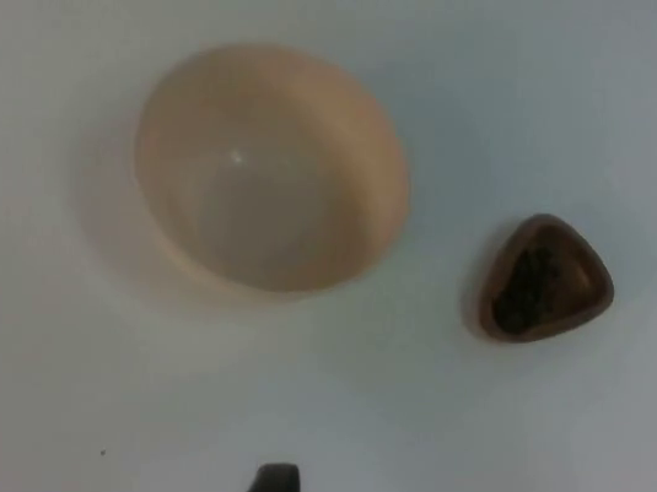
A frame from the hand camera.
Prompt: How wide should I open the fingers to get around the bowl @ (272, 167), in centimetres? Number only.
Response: 16.0

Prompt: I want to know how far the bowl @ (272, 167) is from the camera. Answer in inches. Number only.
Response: 18.4

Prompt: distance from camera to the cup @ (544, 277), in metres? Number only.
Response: 0.477

